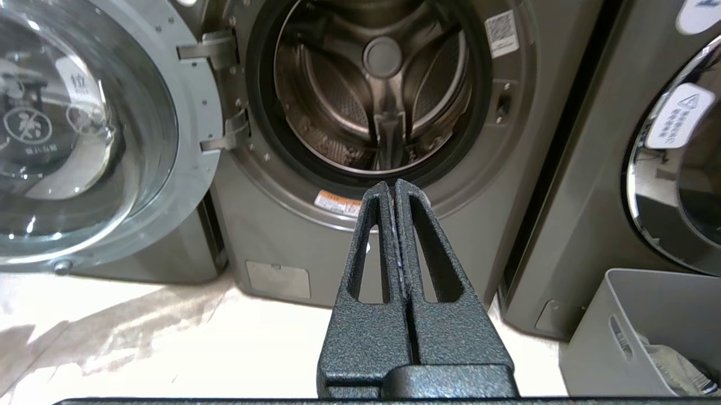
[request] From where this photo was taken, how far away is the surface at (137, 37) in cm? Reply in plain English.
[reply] Around 54.2 centimetres.
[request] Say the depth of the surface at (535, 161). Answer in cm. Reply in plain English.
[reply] Approximately 70.2 centimetres.
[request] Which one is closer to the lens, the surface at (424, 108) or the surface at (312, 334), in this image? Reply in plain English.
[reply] The nearer one is the surface at (312, 334).
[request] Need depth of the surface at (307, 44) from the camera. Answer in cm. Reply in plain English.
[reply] Looks like 113.4 centimetres.
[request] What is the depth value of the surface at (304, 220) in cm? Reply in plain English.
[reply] 82.1 centimetres from the camera.
